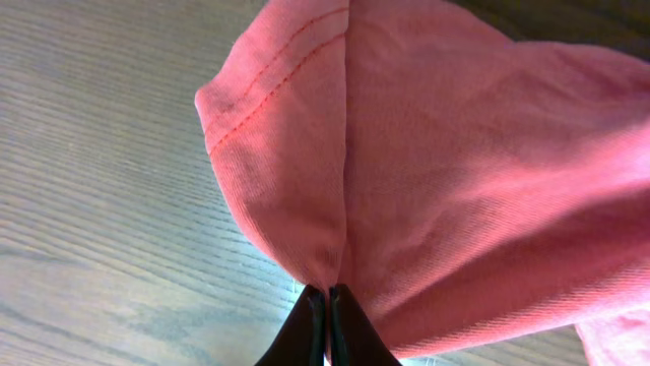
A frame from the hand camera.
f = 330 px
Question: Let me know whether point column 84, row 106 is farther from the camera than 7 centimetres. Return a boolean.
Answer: true

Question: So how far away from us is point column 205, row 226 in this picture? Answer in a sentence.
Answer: The distance between the lens and point column 205, row 226 is 19.8 centimetres.

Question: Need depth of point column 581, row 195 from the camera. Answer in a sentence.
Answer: The camera sees point column 581, row 195 at a depth of 15.3 centimetres.

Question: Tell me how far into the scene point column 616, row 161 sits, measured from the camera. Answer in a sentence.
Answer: Point column 616, row 161 has a depth from the camera of 14.6 centimetres.

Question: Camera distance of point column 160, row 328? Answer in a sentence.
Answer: From the look of it, point column 160, row 328 is 23.0 centimetres from the camera.

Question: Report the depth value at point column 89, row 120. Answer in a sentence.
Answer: The estimated depth of point column 89, row 120 from the camera is 18.3 centimetres.

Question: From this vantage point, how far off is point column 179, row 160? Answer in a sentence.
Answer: The depth at point column 179, row 160 is 18.5 centimetres.

